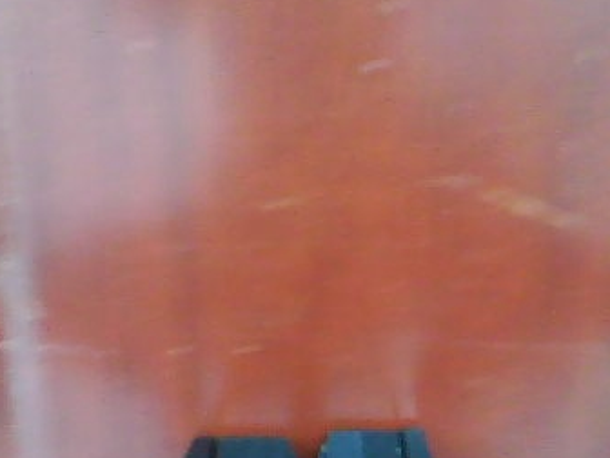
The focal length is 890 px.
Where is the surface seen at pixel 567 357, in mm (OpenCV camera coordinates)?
(36, 18, 123)

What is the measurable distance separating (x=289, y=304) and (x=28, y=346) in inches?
1.43

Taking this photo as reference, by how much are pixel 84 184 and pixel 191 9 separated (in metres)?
0.026

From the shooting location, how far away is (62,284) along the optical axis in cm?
12.0

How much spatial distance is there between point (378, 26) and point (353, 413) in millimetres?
52

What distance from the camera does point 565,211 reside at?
0.384 ft

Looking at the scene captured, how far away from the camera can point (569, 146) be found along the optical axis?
115 mm

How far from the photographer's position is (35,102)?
11.3 cm

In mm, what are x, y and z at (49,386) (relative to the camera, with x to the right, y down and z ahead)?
(-35, 22, 124)

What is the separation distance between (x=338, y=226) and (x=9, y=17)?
0.157 feet

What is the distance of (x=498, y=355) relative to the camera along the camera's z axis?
0.402ft

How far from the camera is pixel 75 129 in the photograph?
0.114 metres

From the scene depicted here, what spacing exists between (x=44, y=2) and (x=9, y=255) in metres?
0.033

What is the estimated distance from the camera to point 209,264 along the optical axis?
0.388 feet

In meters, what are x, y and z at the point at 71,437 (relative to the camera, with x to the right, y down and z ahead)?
(-0.033, 0.030, 0.126)

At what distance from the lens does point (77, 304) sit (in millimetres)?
121

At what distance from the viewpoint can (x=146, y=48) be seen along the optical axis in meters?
0.111

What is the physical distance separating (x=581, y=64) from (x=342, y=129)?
30mm
